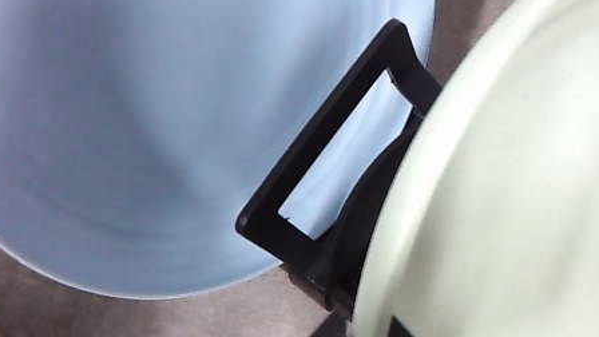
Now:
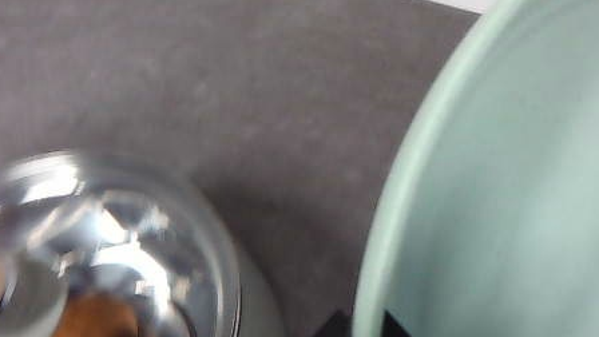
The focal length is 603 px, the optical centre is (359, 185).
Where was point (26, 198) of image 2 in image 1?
out of view
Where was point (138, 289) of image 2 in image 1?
out of view
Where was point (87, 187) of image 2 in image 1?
out of view
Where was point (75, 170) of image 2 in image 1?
out of view
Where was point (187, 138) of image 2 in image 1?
out of view
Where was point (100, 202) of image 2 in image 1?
out of view
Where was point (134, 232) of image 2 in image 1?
out of view
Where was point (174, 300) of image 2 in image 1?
out of view
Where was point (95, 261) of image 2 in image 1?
out of view
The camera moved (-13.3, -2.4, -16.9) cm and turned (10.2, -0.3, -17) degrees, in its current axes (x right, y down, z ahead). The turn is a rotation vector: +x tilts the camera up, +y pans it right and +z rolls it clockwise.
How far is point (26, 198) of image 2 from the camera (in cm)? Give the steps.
In image 1: out of view, so can't triangulate
Estimated depth: about 39.5 cm
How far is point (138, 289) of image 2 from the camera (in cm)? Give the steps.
In image 1: out of view, so can't triangulate
Estimated depth: about 45.0 cm
